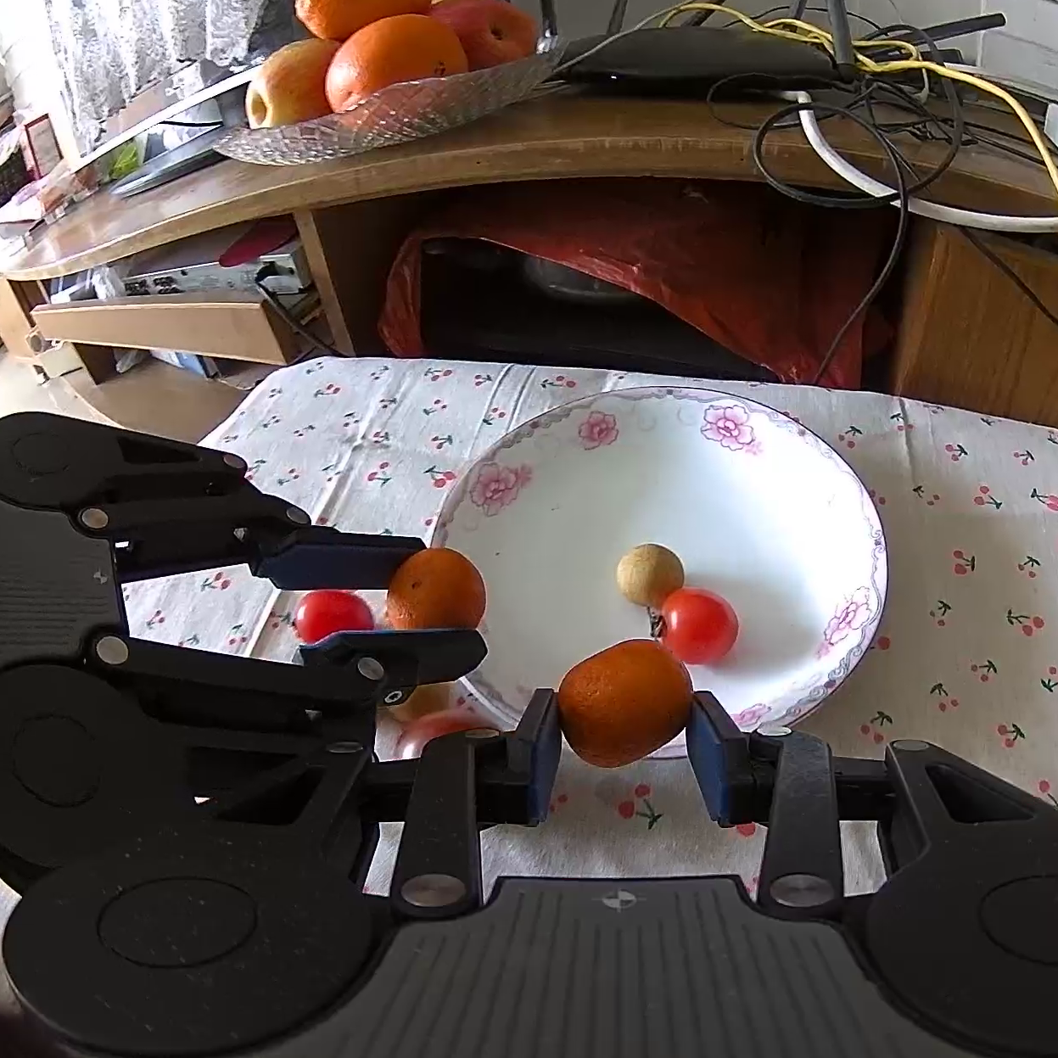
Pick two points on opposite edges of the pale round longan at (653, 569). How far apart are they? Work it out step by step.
Physical span ≈ 2.6 cm
Edge pixels: (625, 599), (672, 551)
Span in the image = √((672 - 625)² + (599 - 551)²) = 67 px
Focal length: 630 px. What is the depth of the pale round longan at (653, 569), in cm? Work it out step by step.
Depth = focal length × physical span / span in the image = 630 × 2.6 / 67 = 24.4 cm
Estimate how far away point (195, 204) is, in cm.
33.0
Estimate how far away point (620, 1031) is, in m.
0.037
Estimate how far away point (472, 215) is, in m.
0.404
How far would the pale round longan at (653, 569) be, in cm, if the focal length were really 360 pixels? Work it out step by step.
Depth = focal length × physical span / span in the image = 360 × 2.6 / 67 = 14.0 cm
